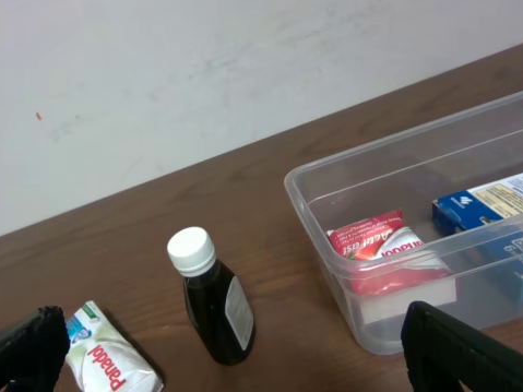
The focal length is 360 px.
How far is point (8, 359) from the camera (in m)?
0.071
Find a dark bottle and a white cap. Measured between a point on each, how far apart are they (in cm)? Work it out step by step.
Dark bottle: at (220, 313), depth ≈ 25.3 cm
White cap: at (191, 246), depth ≈ 23.8 cm
Offset across the image ≈ 5.4 cm
Depth offset = 25.3 - 23.8 = 1.5 cm
Total distance = sqrt(offset across the image^2 + depth offset^2) = sqrt(5.4^2 + 1.5^2) = 5.6 cm
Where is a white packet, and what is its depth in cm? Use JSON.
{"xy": [108, 365], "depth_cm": 27.6}
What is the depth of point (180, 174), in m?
0.610
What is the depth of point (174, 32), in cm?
52.2
